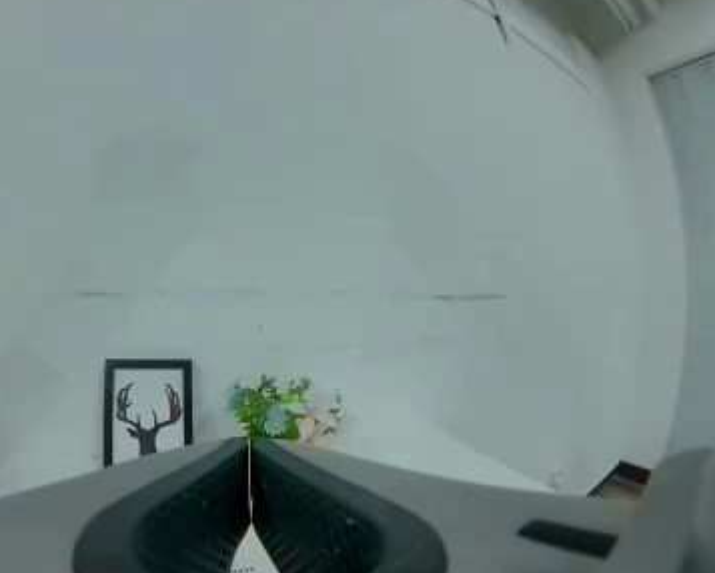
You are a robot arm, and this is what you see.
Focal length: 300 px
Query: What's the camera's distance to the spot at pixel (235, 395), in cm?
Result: It's roughly 46.9 centimetres from the lens.
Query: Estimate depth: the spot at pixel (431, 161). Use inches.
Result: The camera is 29.6 inches from the spot at pixel (431, 161).
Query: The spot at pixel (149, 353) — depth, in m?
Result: About 0.414 metres from the camera.
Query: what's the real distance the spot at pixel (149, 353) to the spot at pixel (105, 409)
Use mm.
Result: 122 millimetres
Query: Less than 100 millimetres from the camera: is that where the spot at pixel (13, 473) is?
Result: no
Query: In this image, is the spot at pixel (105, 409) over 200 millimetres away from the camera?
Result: yes
